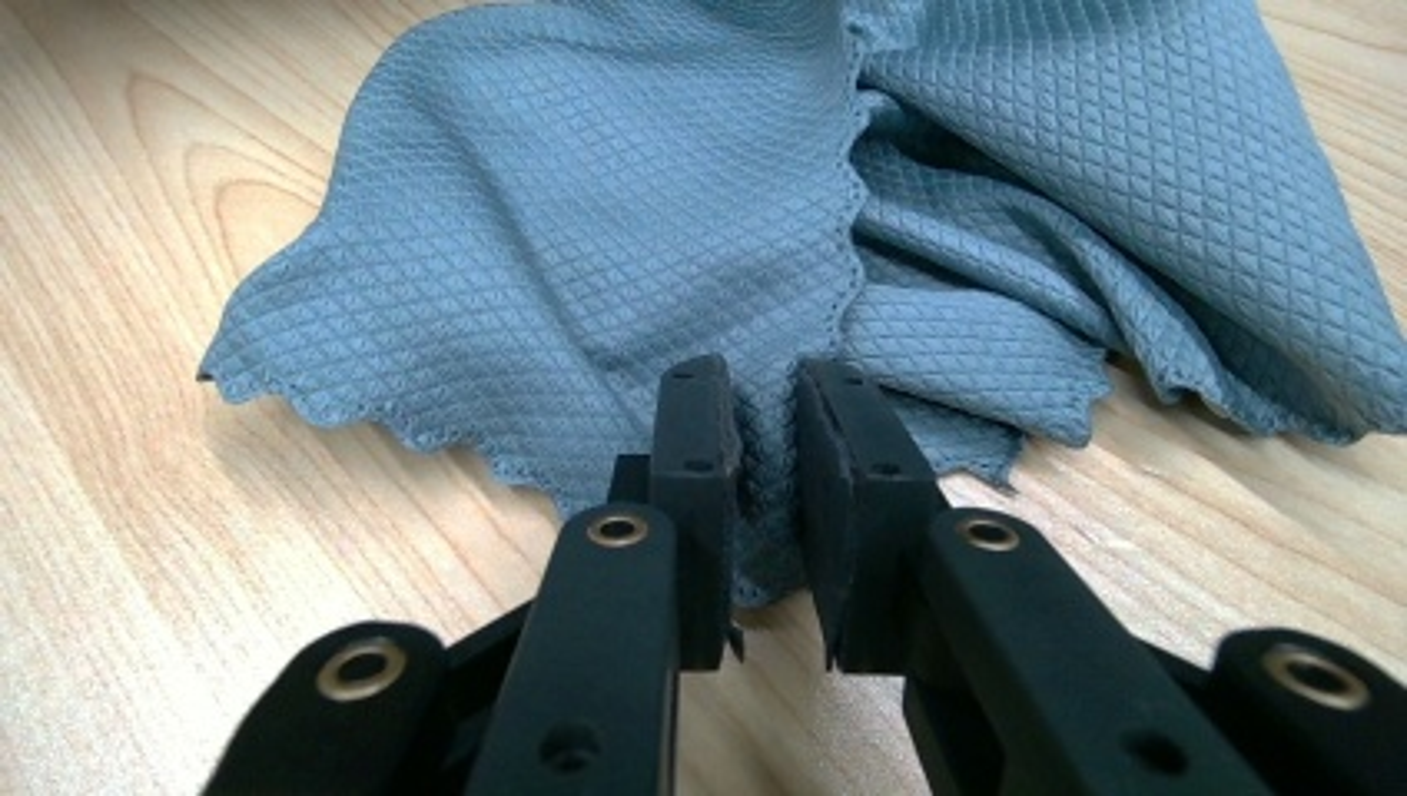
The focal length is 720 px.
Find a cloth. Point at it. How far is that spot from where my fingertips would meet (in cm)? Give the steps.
Where the fingertips would meet: at (759, 439), depth ≈ 11.2 cm
Cloth: at (665, 213), depth ≈ 10.8 cm
Forward = object depth − fingertip depth = 10.8 − 11.2 = -0.4 cm
Right of the fingertips ≈ -1.4 cm
Down from the fingertips ≈ -3.4 cm
Total distance = √(forward² + right² + down²) = √((-0.4)² + (-1.4)² + (-3.4)²) = 3.7 cm
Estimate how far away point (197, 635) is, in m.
0.10
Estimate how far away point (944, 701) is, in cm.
6.4
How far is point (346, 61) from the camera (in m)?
0.16
